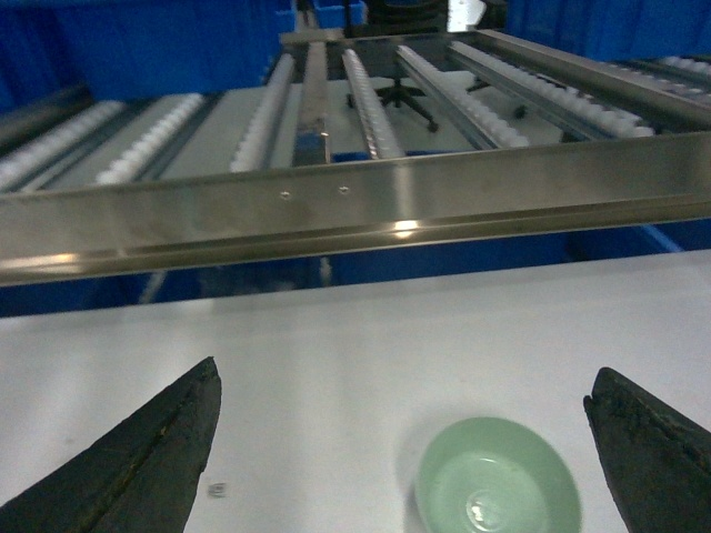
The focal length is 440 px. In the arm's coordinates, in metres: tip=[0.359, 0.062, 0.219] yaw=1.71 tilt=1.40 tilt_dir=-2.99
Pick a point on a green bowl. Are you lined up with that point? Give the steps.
Green bowl: pixel (499, 489)
Spot straight below the gripper: below the image
Offset right in the image ~ 0.081 m
Offset up in the image ~ 0.107 m
Image right, in the arm's axes = (cos(yaw), sin(yaw)) = (cos(1.71), sin(1.71)) = (-0.139, 0.990)
Image up, in the arm's axes = (-sin(yaw), cos(yaw)) = (-0.990, -0.139)
Move = offset right * image right + offset up * image up = 0.081 * (-0.139, 0.990) + 0.107 * (-0.990, -0.139) = (-0.117, 0.065) m
Target = tip + move = (0.359, 0.062) + (-0.117, 0.065) = (0.242, 0.127) m
Distance to move = sqrt((-0.117)**2 + 0.065**2) = 0.134 m
Lined up (within 0.02 m)? 0.134 >= 0.02, so no
